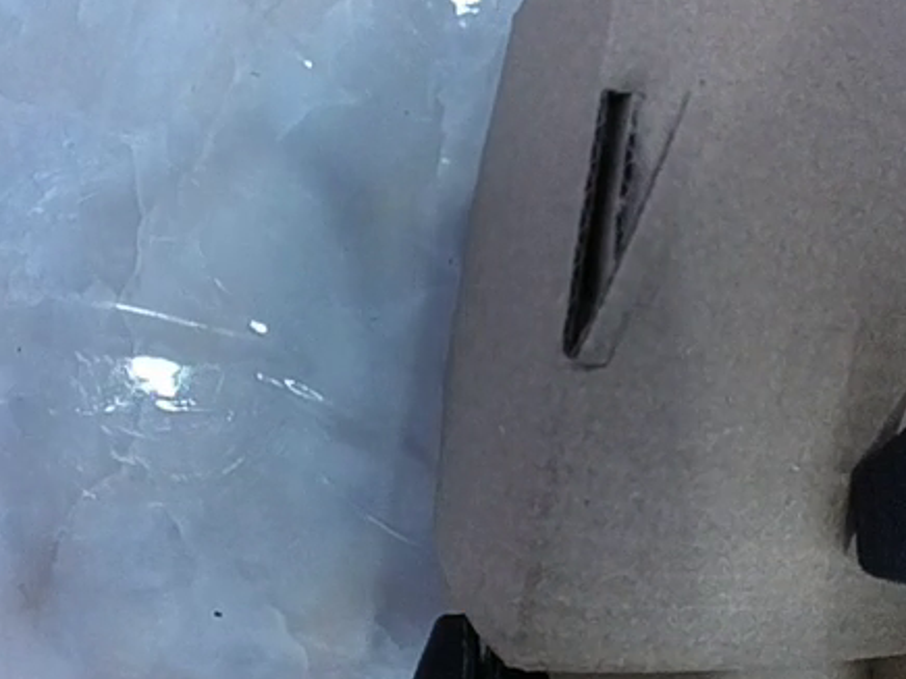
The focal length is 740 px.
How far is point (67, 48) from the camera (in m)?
0.125
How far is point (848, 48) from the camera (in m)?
0.084
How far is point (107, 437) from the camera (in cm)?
12.2
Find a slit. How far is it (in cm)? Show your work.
Pixel: (611, 183)
Edge pixels: (587, 334), (627, 94)
Apparent size = √((627 - 587)² + (334 - 94)²) = 243 px
Physical size ≈ 2.7 cm
Distance = focal length · physical size / apparent size = 740 · 2.7 / 243 = 8.2 cm
